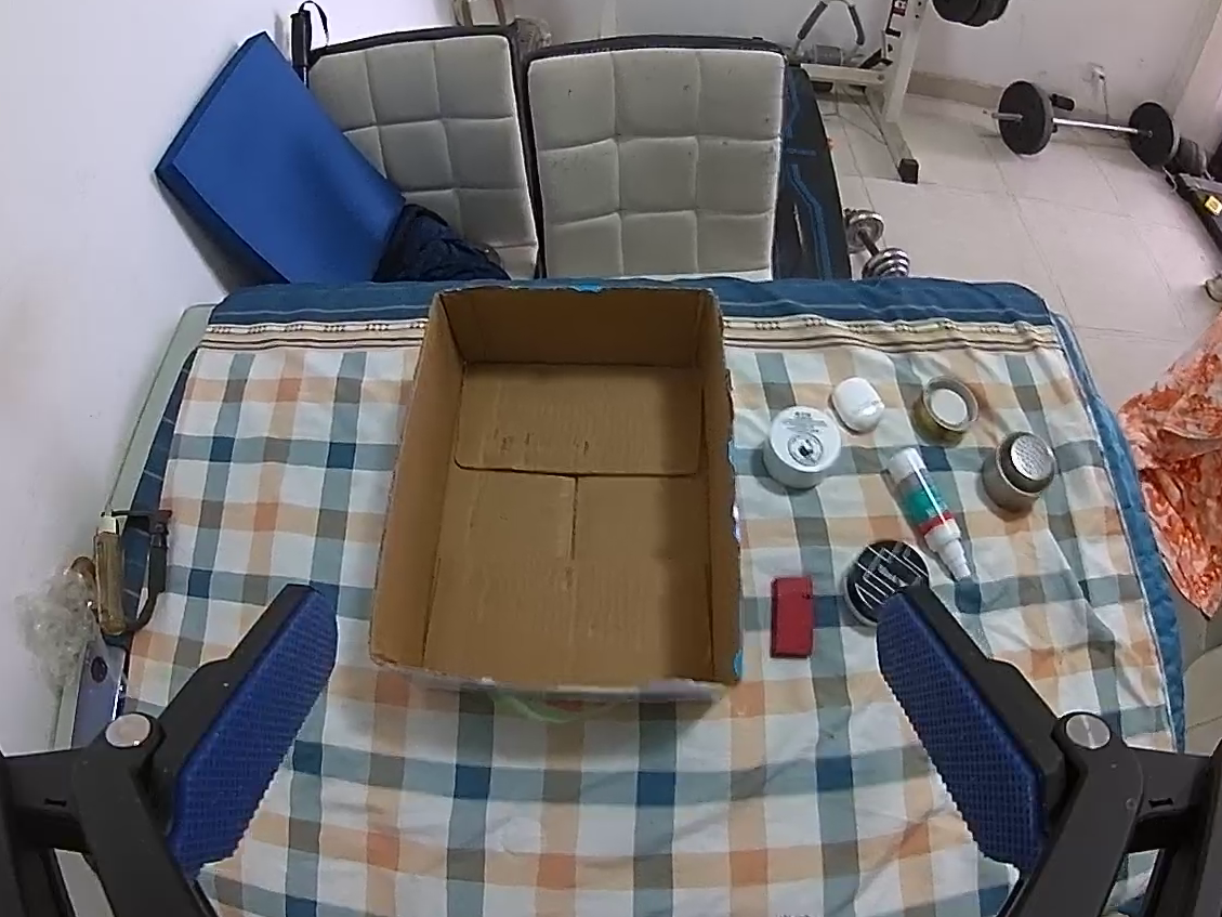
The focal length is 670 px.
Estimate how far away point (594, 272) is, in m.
1.178
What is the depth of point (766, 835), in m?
0.429
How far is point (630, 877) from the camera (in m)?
0.414
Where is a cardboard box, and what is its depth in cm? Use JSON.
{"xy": [559, 536], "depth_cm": 58.8}
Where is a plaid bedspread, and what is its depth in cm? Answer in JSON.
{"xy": [433, 839], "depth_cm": 43.6}
